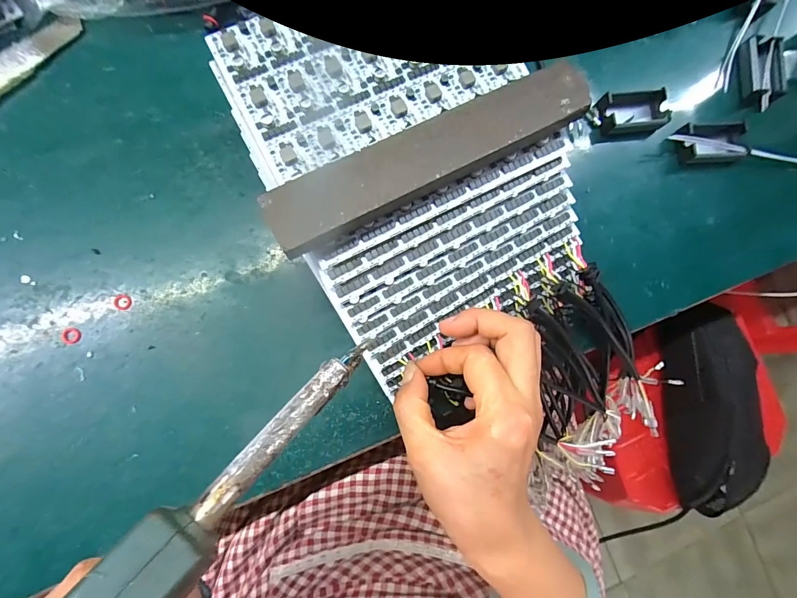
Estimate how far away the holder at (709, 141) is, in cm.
31.1
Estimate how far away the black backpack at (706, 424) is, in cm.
49.6
